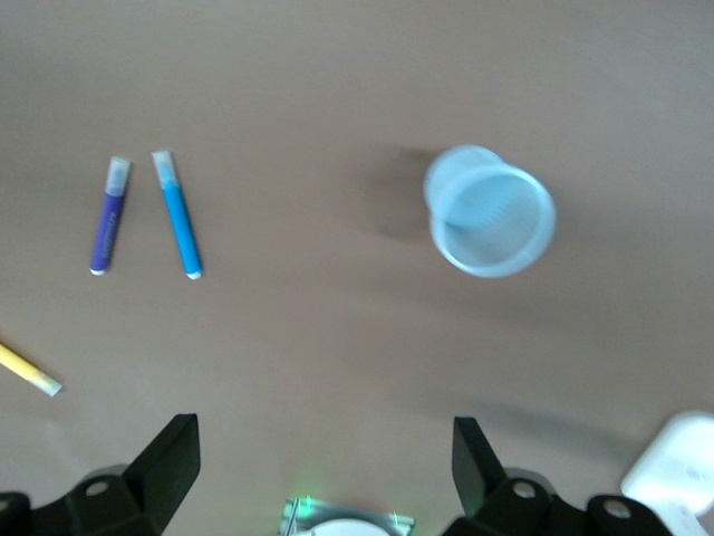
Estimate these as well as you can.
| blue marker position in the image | [176, 214] |
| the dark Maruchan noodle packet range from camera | not in frame |
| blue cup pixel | [492, 210] |
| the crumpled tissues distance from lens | no crumpled tissues in this image |
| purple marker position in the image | [106, 214] |
